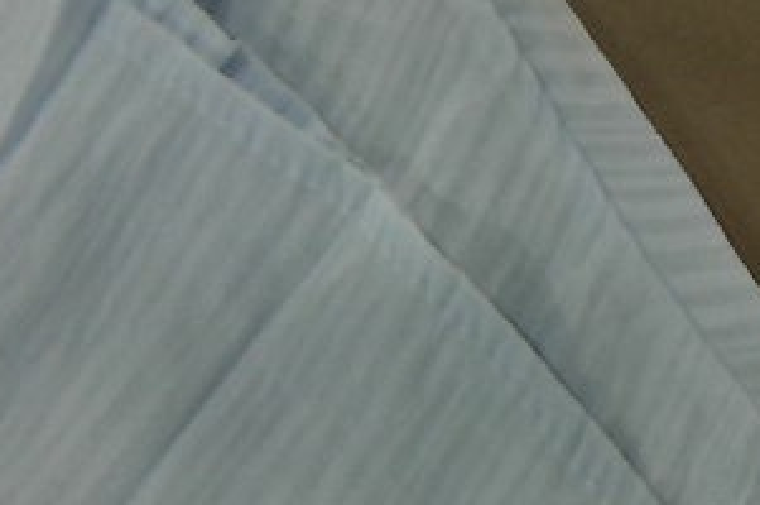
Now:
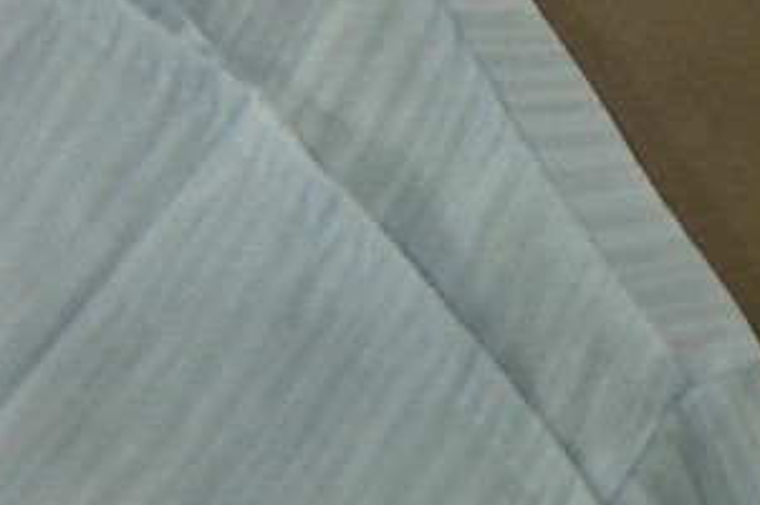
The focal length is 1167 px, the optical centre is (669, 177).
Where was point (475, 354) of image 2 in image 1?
[584, 423]
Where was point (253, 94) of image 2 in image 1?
[375, 183]
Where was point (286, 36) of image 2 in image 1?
[403, 129]
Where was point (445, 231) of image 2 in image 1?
[553, 308]
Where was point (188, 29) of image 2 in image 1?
[314, 124]
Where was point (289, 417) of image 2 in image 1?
[414, 481]
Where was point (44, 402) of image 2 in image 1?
[192, 467]
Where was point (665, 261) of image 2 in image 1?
[757, 336]
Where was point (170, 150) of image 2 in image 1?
[300, 235]
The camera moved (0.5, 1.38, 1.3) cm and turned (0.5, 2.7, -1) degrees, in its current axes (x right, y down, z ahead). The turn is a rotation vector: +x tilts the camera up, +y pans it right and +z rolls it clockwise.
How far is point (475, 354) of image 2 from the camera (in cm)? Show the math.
Same point in image 1: (584, 423)
Lens distortion: small
Without the rotation = (584, 423) rotated by (-0.5, -2.7, 1) degrees = (524, 433)
Shift in y = 433 − 354 = 79 px
Pixels from centre = 433 − 177 = 256 px
Depth = (focal length × move down − pixels from centre × move ahead) / shift = (1167 × 1.38 − 256 × 1.3) / 79 = (1610.46 − 332.8) / 79 = 1277.66 / 79 = 16.2 cm
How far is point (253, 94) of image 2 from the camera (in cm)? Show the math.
Same point in image 1: (375, 183)
Lens distortion: small
Without the rotation = (375, 183) rotated by (-0.5, -2.7, 1) degrees = (316, 188)
Shift in y = 188 − 94 = 94 px
Pixels from centre = 188 − 177 = 11 px
Depth = (focal length × move down − pixels from centre × move ahead) / shift = (1167 × 1.38 − 11 × 1.3) / 94 = (1610.46 − 14.3) / 94 = 1596.16 / 94 = 17.0 cm
